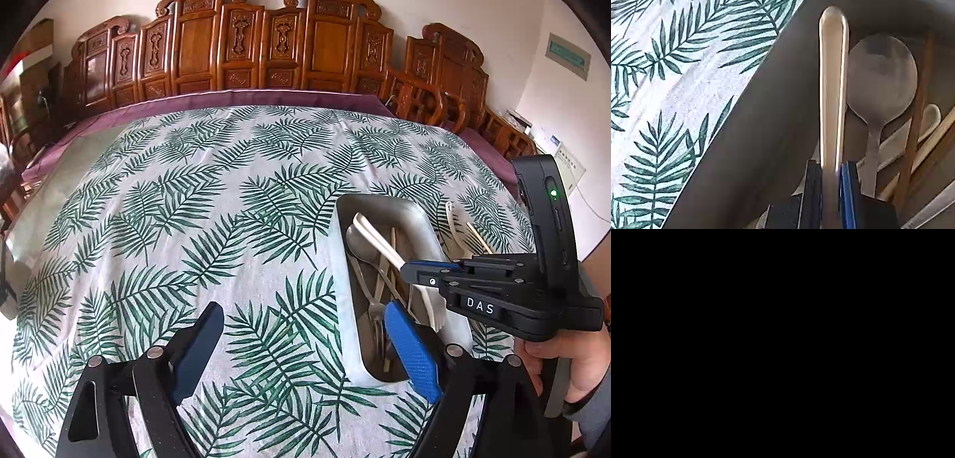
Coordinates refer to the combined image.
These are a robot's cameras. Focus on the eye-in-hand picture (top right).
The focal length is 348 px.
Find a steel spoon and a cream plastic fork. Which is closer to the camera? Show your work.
Steel spoon: pixel (882, 74), depth ~ 18.8 cm
Cream plastic fork: pixel (833, 68), depth ~ 13.9 cm
Compare the depths: 13.9 < 18.8
Closer: cream plastic fork
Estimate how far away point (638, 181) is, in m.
0.217
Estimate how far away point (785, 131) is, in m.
0.194
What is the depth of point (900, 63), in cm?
18.9
